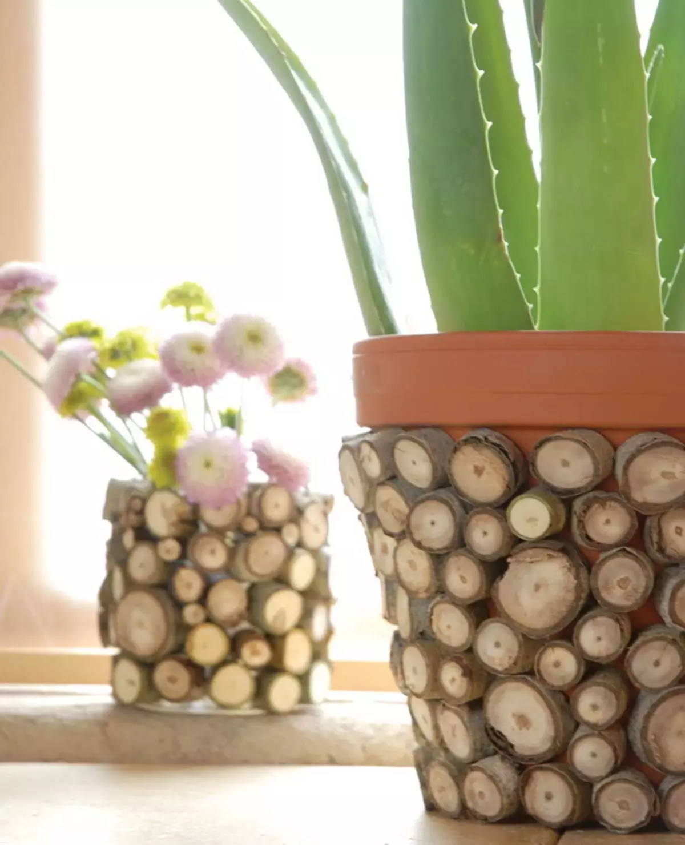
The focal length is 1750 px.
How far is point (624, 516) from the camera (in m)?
0.578
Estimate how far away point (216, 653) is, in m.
0.773
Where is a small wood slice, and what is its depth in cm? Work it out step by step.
Location: (542, 587)
Endpoints: (514, 627), (570, 546)
Size in the image = √((570 − 514)² + (627 − 546)²) = 98 px
Physical size ≈ 3.3 cm
Distance = focal length × physical size / size in the image = 1750 × 3.3 / 98 = 58.9 cm
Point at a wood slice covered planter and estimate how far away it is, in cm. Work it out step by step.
Location: (217, 600)
Endpoints: (107, 561), (330, 637)
Size in the image = √((330 − 107)² + (637 − 561)²) = 236 px
Physical size ≈ 10.5 cm
Distance = focal length × physical size / size in the image = 1750 × 10.5 / 236 = 77.9 cm
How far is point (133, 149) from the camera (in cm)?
95.4
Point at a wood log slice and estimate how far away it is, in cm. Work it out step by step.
Location: (526, 719)
Endpoints: (488, 688), (563, 749)
Size in the image = √((563 − 488)² + (749 − 688)²) = 97 px
Physical size ≈ 3.2 cm
Distance = focal length × physical size / size in the image = 1750 × 3.2 / 97 = 57.7 cm
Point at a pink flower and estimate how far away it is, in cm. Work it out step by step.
Location: (212, 469)
Endpoints: (212, 432), (213, 507)
Size in the image = √((213 − 212)² + (507 − 432)²) = 75 px
Physical size ≈ 3.2 cm
Distance = focal length × physical size / size in the image = 1750 × 3.2 / 75 = 74.7 cm
